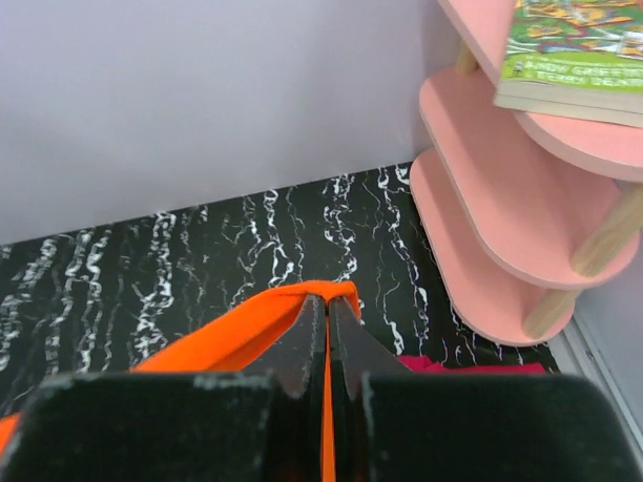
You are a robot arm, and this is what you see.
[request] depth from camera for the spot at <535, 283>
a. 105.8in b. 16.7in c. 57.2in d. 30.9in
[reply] b. 16.7in
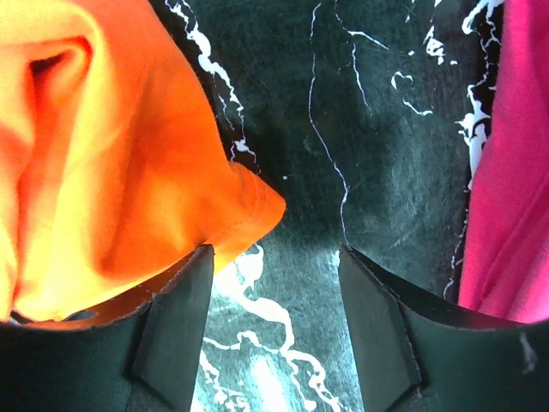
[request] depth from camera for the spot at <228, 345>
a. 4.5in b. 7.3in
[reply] b. 7.3in
